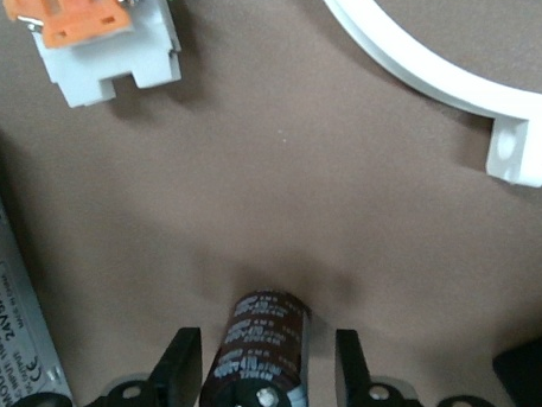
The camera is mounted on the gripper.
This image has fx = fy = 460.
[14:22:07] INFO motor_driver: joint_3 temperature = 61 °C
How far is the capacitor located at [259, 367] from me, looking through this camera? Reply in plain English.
12.0 centimeters or so.
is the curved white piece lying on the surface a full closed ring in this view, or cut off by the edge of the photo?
it's cut off by the edge of the photo, so only part of the curve shows.
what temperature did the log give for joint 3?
the log gave 61 °c for joint 3.
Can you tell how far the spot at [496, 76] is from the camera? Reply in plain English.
I'd say 13.7 centimeters.
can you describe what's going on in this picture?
a black gripper reaches in from the bottom, with a dark brown printed cylinder between its fingers. around it on a plain brownish surface are an orange and white part, a curved white plastic piece and a metal case with a printed label, all partly out of frame.
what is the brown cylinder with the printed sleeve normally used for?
it looks like a capacitor, which is used to store electrical charge and smooth out voltage in a circuit.
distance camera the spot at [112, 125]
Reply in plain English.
The spot at [112, 125] sits about 15.1 centimeters away.
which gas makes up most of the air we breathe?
nitrogen
